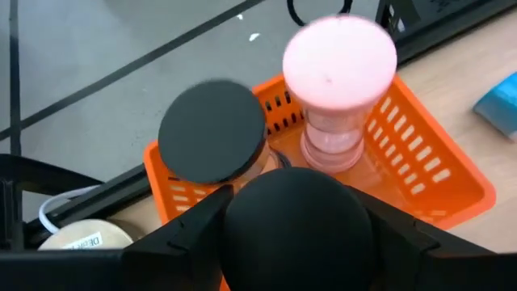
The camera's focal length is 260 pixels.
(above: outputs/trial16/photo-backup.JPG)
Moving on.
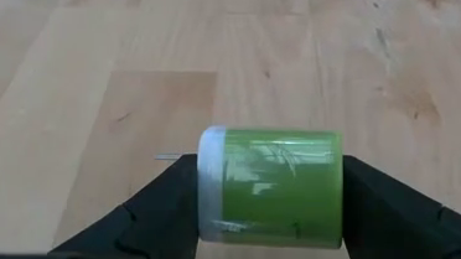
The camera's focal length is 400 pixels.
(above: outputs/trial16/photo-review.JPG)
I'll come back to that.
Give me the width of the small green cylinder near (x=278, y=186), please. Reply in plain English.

Approximately 3.1 centimeters.

